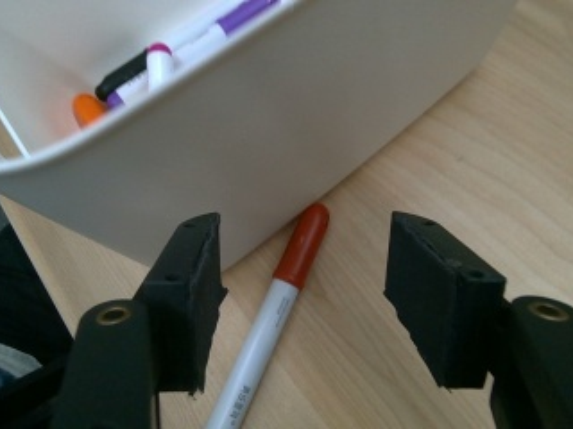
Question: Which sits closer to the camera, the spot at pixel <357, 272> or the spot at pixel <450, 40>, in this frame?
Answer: spot at pixel <450, 40>

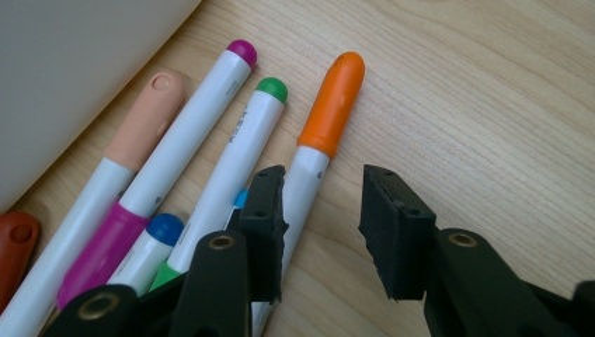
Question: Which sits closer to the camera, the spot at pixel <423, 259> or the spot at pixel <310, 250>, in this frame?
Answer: spot at pixel <423, 259>

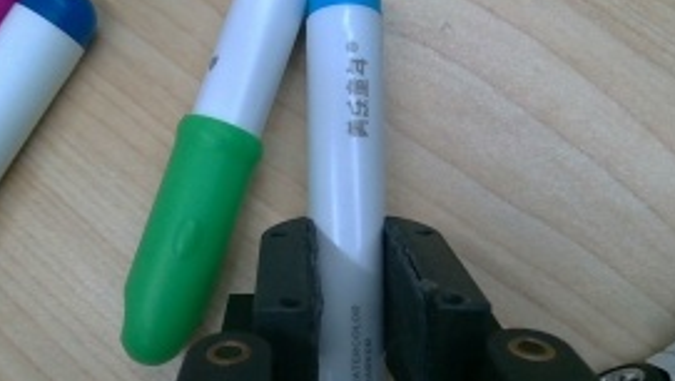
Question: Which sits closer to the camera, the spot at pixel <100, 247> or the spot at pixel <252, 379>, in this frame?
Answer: spot at pixel <252, 379>

